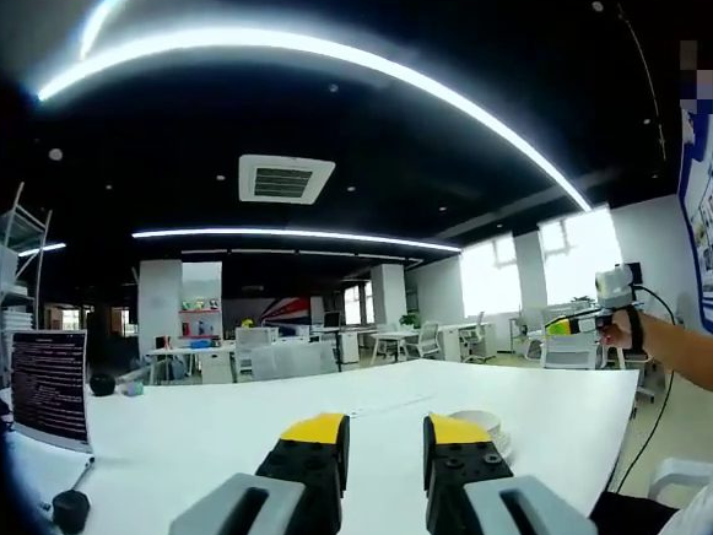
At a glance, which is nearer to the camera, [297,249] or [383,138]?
[383,138]

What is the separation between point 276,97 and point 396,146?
1331mm

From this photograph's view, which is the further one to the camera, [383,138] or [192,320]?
[192,320]

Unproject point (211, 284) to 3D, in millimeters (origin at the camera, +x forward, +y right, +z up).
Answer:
(3693, -2323, -197)

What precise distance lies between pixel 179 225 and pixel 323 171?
2.570 meters

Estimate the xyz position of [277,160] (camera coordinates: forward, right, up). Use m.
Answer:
(2.180, -0.731, 1.001)

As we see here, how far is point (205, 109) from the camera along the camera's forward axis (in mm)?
1602

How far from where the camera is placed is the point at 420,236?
513.8 cm

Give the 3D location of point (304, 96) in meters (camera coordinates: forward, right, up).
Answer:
(1.755, -0.444, 1.406)

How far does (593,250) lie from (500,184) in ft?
7.025

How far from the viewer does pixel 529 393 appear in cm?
54.2

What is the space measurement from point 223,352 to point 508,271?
537.1 cm

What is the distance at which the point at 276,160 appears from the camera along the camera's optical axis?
2167 millimetres

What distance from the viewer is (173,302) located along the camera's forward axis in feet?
13.820

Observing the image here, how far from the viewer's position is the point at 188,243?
4.283 meters

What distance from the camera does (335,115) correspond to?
2.032m

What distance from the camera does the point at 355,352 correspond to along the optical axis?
18.805ft

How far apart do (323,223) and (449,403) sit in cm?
384.9

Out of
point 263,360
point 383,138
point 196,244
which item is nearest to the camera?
point 263,360

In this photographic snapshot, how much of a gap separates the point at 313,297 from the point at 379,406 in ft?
17.333

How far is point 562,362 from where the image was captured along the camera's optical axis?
1405mm

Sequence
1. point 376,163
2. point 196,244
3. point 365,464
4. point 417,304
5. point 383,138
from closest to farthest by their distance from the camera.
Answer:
point 365,464
point 383,138
point 376,163
point 196,244
point 417,304

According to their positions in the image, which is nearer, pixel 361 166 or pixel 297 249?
pixel 361 166
